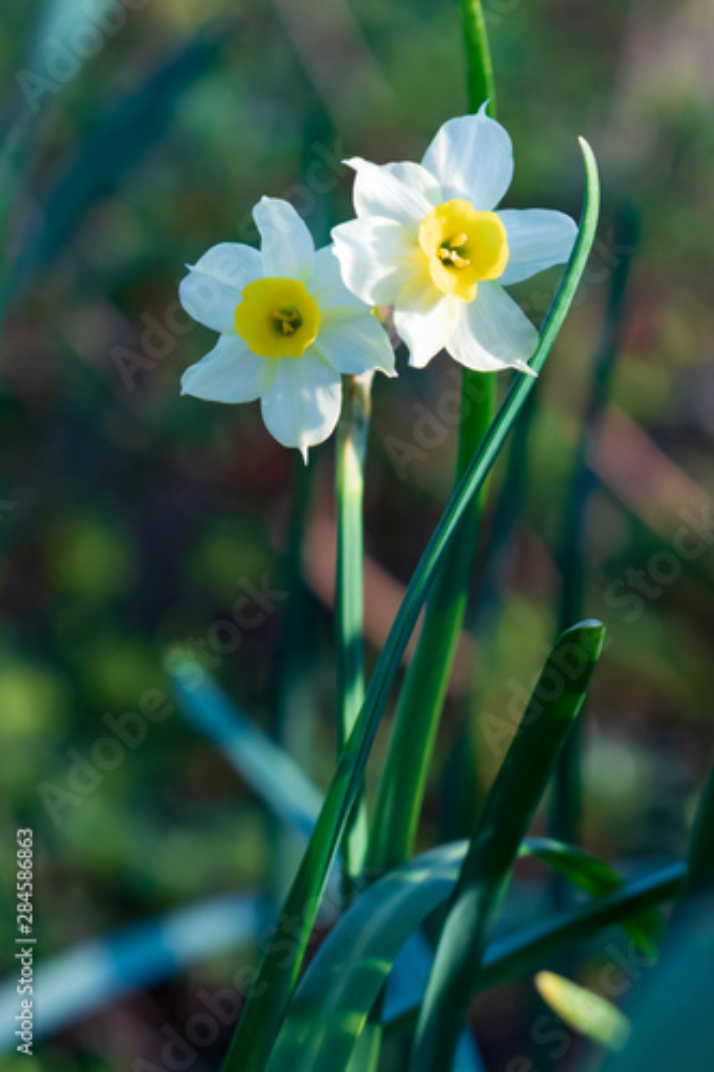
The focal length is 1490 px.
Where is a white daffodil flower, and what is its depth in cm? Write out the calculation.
Location: (451, 247)
Endpoints: (427, 149), (485, 371)
Span in pixels = √((485 - 427)² + (371 - 149)²) = 229 px
True span ≈ 3.8 cm
Depth = focal length · true span / span in pixels = 1490 · 3.8 / 229 = 24.7 cm
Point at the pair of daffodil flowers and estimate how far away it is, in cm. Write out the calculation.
Location: (365, 269)
Endpoints: (185, 380), (562, 213)
Span in pixels = √((562 - 185)² + (380 - 213)²) = 412 px
True span ≈ 6.9 cm
Depth = focal length · true span / span in pixels = 1490 · 6.9 / 412 = 25.0 cm
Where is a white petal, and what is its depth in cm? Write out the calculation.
Location: (472, 159)
Endpoints: (455, 118), (489, 209)
Span in pixels = √((489 - 455)² + (209 - 118)²) = 97 px
True span ≈ 1.6 cm
Depth = focal length · true span / span in pixels = 1490 · 1.6 / 97 = 24.6 cm
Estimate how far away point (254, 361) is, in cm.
26.2
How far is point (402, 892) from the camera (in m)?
0.269
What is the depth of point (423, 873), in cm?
27.6
